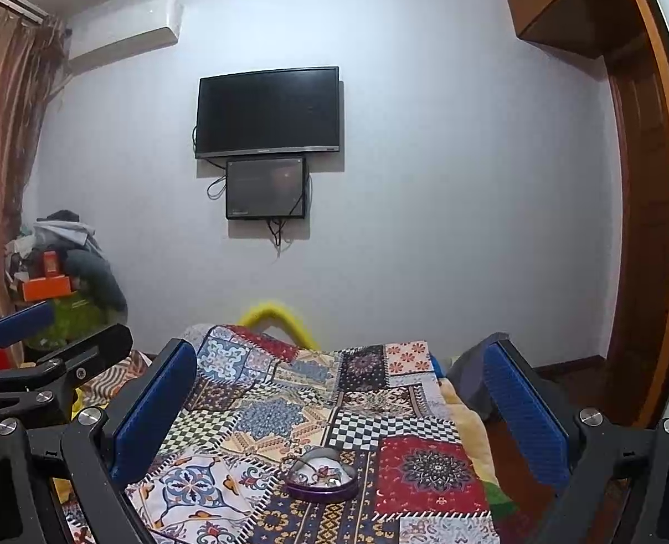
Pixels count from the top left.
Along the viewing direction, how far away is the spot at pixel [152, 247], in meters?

around 1.69 meters

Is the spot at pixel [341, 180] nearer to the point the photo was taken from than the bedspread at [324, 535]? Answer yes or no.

no

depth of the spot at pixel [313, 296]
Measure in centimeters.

around 170 centimeters

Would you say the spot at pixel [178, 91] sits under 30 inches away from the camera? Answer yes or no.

no

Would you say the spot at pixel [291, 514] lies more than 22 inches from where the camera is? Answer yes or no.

no

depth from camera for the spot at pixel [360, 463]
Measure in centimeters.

around 49 centimeters

